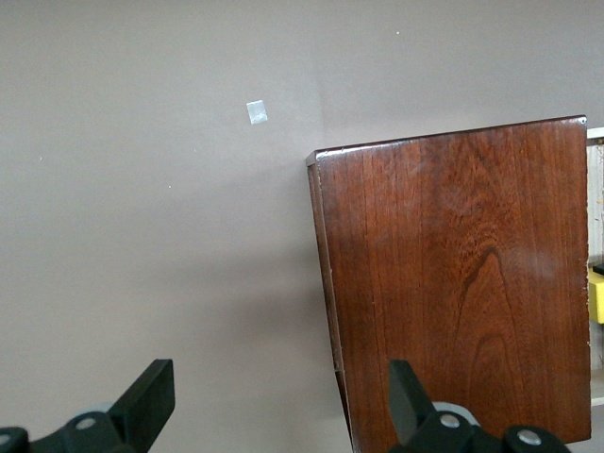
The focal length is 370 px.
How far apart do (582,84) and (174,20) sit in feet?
1.954

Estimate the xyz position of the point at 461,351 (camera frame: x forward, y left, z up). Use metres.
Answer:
(0.367, -0.159, -0.122)

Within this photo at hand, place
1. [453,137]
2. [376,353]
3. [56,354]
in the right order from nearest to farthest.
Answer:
1. [453,137]
2. [376,353]
3. [56,354]

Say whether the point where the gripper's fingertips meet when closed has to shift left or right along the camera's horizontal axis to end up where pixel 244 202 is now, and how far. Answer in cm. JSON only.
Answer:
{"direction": "left", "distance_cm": 7.8}

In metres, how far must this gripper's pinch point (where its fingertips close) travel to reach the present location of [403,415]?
0.059

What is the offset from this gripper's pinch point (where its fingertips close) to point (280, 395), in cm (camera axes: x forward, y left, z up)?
(41.8, 2.8, -20.2)

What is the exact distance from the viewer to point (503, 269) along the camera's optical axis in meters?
0.357

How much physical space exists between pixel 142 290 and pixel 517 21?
672 mm

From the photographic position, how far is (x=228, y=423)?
584 millimetres

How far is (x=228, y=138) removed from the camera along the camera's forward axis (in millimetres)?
522

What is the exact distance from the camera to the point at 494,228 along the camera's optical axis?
0.350 meters

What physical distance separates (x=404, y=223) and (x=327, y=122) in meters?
0.243

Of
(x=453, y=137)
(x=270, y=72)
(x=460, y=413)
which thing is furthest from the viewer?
(x=270, y=72)

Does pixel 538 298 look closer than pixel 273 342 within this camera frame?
Yes

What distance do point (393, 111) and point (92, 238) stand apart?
475 mm

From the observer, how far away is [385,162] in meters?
0.335

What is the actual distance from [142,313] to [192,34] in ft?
1.343

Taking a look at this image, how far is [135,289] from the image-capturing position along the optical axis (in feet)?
1.791

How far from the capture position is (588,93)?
0.540 metres

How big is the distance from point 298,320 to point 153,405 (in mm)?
444

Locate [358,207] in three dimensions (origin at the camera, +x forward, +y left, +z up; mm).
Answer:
(340, -49, 22)

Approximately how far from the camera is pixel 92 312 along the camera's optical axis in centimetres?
54.8

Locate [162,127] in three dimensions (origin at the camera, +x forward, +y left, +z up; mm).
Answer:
(514, 201, 145)

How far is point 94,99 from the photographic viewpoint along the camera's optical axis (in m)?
0.504

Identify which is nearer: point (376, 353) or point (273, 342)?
point (376, 353)

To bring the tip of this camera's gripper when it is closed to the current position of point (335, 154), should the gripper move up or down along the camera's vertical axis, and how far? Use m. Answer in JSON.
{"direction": "up", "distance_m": 0.132}

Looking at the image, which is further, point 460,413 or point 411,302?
point 411,302
